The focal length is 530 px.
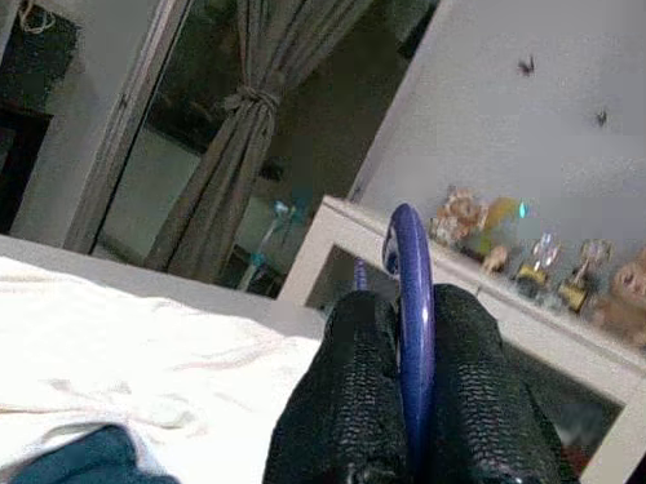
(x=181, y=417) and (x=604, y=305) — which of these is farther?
(x=604, y=305)

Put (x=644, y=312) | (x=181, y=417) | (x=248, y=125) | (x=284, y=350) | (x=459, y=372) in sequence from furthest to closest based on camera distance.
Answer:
(x=248, y=125) > (x=644, y=312) > (x=284, y=350) > (x=181, y=417) > (x=459, y=372)

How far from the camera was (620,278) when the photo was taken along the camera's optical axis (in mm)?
1092

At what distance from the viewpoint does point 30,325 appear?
0.496 m

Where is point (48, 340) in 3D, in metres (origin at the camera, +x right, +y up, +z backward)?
(-0.250, -0.090, -0.487)

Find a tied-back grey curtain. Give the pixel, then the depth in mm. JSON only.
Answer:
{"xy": [264, 106], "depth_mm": 1481}

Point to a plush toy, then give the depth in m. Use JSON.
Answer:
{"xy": [640, 298], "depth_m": 1.059}

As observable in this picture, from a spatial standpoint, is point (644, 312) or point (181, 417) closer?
point (181, 417)

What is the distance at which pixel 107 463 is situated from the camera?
350mm

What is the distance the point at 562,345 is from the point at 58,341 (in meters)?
0.765

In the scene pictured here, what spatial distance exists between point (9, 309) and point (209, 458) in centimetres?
24.8

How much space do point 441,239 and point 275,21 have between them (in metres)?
0.758

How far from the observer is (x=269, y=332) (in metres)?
0.716

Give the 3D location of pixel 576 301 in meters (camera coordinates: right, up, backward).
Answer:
(0.569, -0.133, -1.132)

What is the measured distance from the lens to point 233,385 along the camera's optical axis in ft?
1.790

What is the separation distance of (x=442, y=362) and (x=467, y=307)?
16 millimetres

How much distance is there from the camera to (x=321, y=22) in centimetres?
141.6

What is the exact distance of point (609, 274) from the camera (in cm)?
116.5

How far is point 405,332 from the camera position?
2.80 inches
